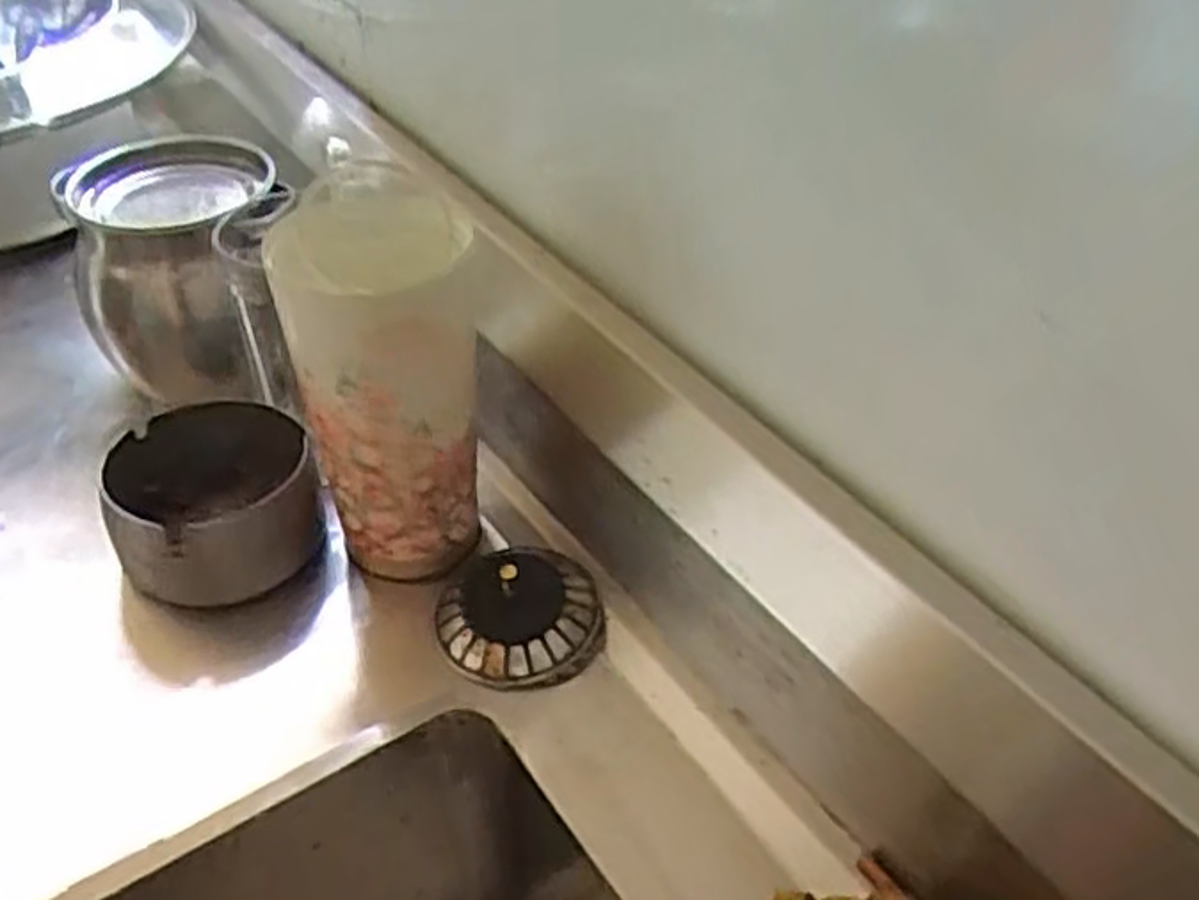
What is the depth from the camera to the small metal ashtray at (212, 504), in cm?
50.6
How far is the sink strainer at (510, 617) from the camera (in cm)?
47.8
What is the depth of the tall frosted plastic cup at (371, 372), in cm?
47.2
